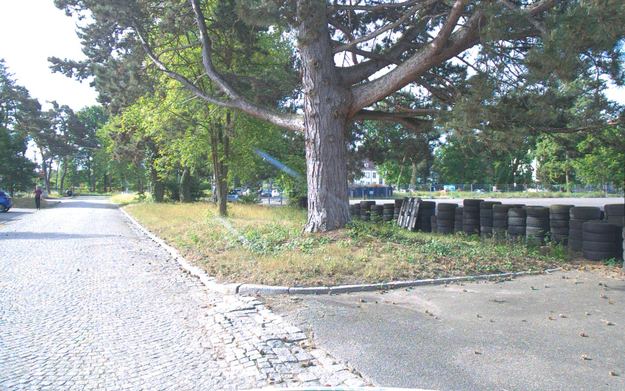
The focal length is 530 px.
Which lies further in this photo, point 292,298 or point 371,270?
point 371,270

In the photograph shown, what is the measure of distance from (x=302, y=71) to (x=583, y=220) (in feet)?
24.1

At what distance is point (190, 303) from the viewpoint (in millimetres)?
7194

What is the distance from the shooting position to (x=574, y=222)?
41.0 feet

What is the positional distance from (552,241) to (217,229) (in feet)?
31.0

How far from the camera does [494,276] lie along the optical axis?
8657 millimetres

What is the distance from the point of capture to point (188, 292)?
807cm

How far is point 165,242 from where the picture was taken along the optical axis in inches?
587

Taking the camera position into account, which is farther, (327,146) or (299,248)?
(327,146)

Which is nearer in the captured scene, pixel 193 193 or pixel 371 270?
pixel 371 270

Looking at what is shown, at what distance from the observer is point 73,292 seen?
7.91 meters

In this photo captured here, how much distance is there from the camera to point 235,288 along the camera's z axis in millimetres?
7901

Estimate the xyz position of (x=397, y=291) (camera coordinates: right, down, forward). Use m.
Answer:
(1.17, 1.39, 7.73)

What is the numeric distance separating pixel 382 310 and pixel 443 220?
11.3m

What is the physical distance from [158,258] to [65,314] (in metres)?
5.70

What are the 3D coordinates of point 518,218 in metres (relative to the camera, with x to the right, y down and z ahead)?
(5.38, 0.66, 14.06)

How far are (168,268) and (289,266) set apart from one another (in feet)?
11.0

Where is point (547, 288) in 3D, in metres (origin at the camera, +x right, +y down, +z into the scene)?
(3.42, 1.36, 7.81)

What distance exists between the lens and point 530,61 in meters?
5.45

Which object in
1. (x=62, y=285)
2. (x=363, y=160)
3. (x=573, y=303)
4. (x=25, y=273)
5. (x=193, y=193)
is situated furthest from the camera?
(x=193, y=193)

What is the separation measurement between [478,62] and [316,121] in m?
4.31

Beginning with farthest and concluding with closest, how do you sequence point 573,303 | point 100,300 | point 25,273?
point 25,273
point 100,300
point 573,303

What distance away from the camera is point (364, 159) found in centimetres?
1858
